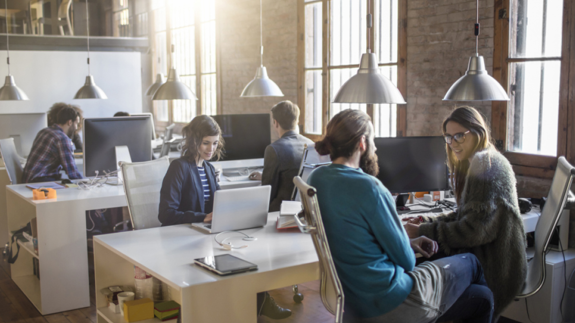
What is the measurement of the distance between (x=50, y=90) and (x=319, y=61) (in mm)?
4142

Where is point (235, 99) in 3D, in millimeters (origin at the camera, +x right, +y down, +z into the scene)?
(-665, -788, 6969)

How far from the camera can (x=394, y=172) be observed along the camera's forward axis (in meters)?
3.35

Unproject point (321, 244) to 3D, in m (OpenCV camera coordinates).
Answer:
(0.11, 0.28, 1.86)

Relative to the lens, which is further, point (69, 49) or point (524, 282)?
point (69, 49)

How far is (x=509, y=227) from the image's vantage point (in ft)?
7.96

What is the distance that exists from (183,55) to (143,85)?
1.43 meters

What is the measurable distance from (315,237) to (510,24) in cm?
258

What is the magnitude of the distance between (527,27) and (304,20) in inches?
101

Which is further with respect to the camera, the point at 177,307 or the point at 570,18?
the point at 570,18

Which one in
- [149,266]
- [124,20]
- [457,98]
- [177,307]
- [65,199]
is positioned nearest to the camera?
[149,266]

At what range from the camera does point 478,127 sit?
270 centimetres

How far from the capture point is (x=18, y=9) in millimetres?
8184

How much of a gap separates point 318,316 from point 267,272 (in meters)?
1.55

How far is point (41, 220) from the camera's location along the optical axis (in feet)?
11.5

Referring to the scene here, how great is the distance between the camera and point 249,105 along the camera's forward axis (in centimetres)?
670

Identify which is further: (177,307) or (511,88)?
(511,88)

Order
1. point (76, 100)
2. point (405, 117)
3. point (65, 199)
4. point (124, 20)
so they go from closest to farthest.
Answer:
point (65, 199) < point (405, 117) < point (76, 100) < point (124, 20)

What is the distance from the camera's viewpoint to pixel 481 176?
2.45 m

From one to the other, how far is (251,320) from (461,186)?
142 cm

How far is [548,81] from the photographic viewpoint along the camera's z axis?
11.8 ft

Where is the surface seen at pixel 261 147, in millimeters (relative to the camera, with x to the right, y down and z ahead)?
(-233, -121, 4838)

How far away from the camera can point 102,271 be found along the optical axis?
101 inches
